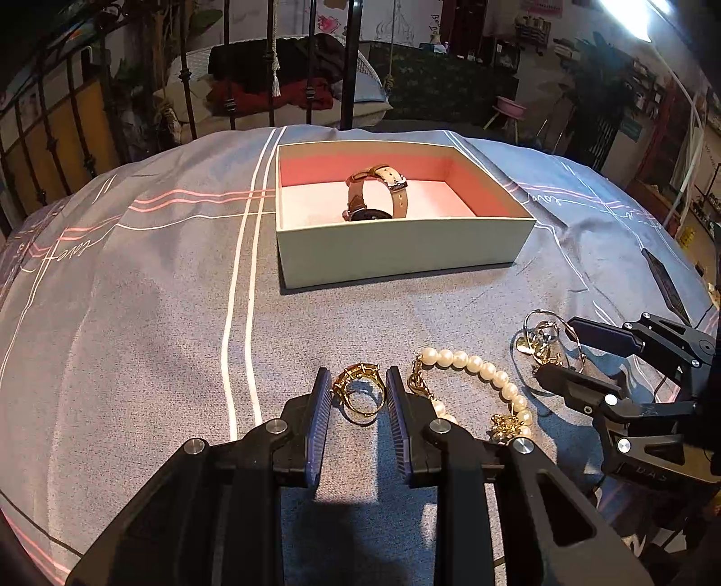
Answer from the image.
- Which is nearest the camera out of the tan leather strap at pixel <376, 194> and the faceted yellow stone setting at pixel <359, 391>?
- the faceted yellow stone setting
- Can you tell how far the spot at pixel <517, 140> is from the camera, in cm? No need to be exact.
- ~215cm
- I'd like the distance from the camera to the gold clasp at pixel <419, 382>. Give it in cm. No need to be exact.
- ~14cm
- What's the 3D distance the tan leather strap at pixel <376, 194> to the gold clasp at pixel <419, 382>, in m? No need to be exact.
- ~0.20m
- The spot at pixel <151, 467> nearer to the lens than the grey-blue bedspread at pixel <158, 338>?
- yes
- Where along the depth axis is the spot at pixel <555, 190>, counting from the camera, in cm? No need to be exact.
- ~33cm
